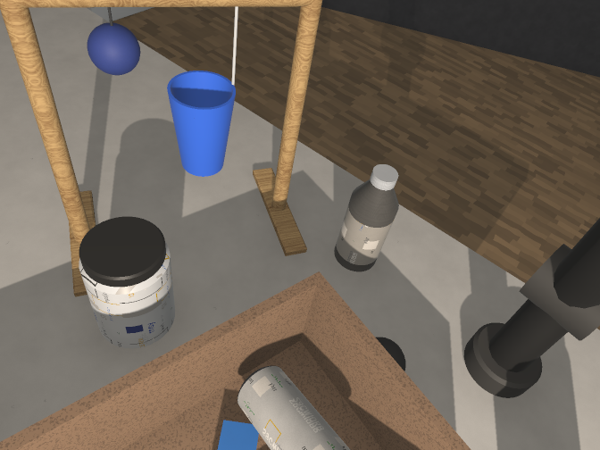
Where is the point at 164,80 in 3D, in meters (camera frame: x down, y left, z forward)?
(-0.254, 0.238, 0.859)

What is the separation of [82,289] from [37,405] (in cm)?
12.9

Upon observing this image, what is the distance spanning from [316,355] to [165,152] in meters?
0.394

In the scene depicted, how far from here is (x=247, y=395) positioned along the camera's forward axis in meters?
0.455

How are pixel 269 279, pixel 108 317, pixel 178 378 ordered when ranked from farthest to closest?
pixel 269 279
pixel 108 317
pixel 178 378

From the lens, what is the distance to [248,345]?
0.476 metres

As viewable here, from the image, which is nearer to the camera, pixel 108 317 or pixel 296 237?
pixel 108 317

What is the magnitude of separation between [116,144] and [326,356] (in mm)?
457

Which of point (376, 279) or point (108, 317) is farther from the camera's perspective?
point (376, 279)

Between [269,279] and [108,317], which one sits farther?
[269,279]

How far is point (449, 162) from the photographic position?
2.141 metres

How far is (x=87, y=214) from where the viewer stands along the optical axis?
2.053 feet

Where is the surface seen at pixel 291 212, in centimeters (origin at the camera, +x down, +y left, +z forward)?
(-1.9, 1.2, 69.6)

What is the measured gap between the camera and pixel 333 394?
52.4 cm

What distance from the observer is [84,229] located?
582mm

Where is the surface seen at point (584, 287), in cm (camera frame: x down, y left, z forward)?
(5.2, -23.6, 39.3)

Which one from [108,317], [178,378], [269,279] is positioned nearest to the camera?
[178,378]

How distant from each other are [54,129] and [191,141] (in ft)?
0.422

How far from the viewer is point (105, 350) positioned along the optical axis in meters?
0.525

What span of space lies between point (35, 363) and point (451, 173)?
1.880 meters

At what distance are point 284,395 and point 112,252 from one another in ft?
0.674

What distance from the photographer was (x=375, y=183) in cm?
54.6

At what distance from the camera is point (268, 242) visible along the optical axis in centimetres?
65.3
